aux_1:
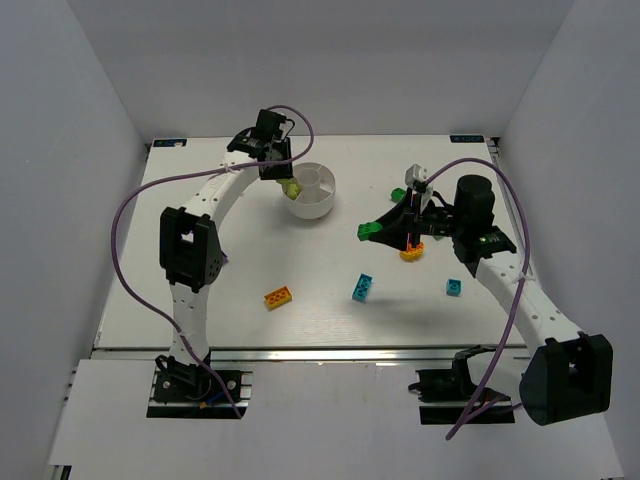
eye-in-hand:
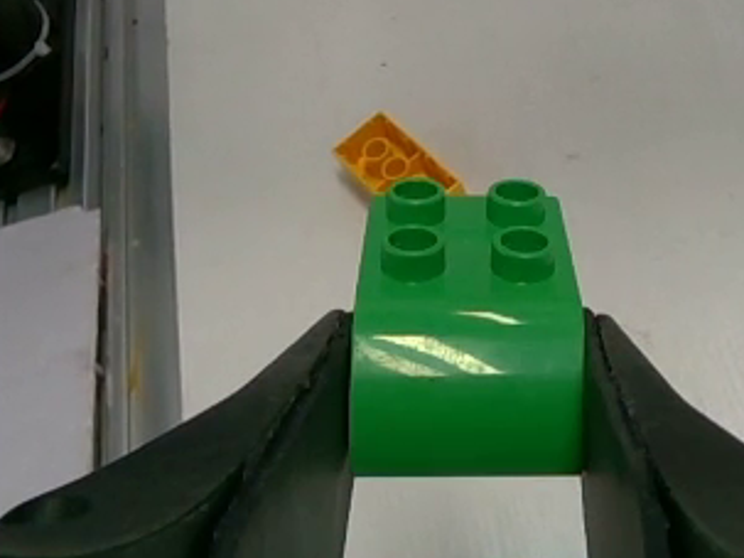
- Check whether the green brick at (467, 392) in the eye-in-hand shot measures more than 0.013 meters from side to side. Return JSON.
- {"value": true}
